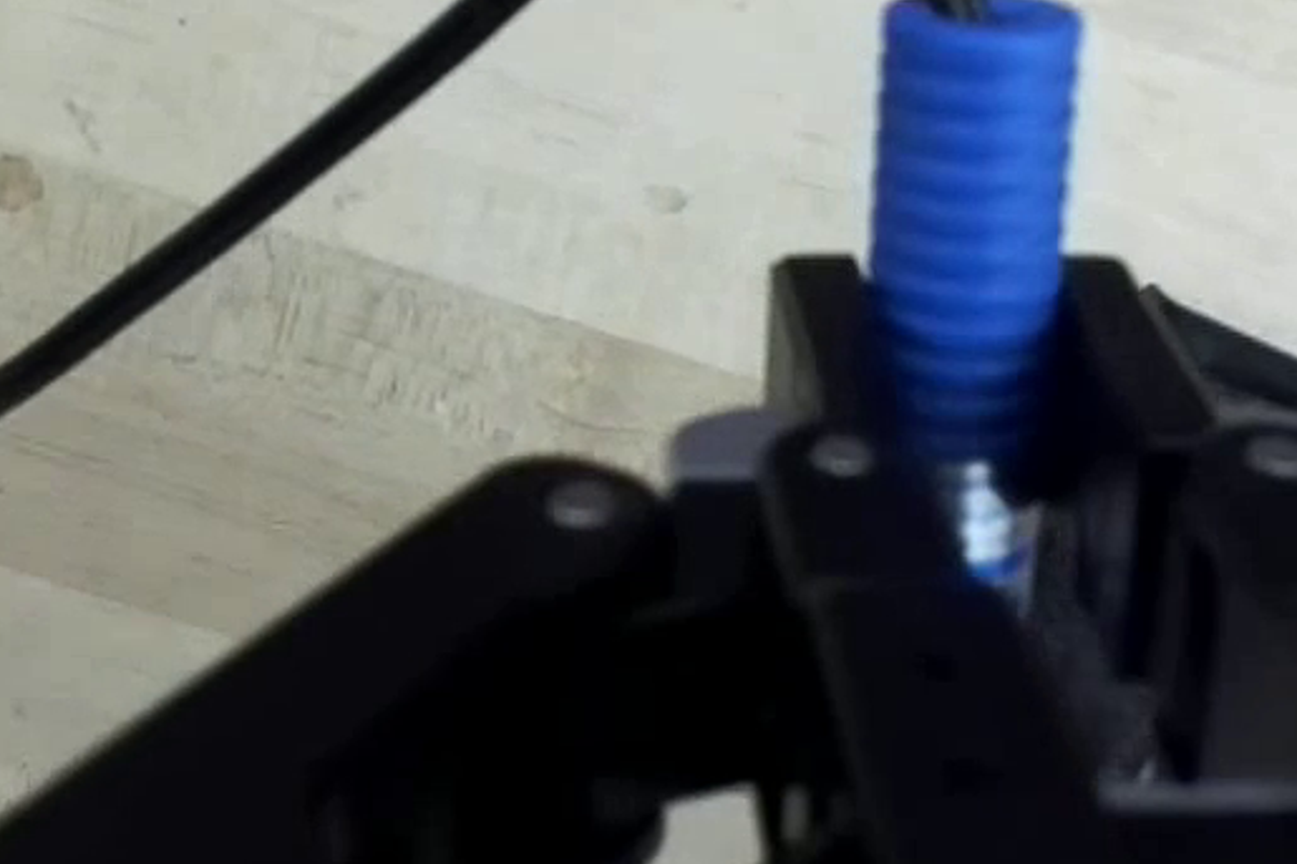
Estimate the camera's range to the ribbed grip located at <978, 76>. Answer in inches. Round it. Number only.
6
